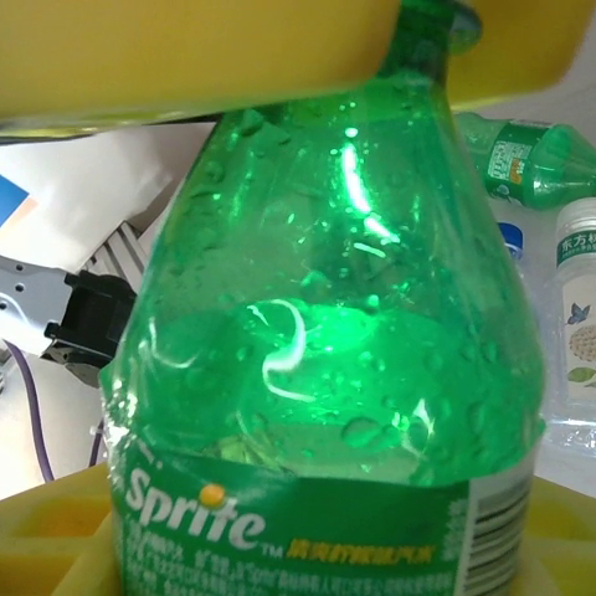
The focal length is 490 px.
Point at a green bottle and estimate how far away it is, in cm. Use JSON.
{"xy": [533, 164], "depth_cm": 33.5}
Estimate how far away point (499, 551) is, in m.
0.052
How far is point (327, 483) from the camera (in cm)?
4.6
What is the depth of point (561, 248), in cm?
31.8
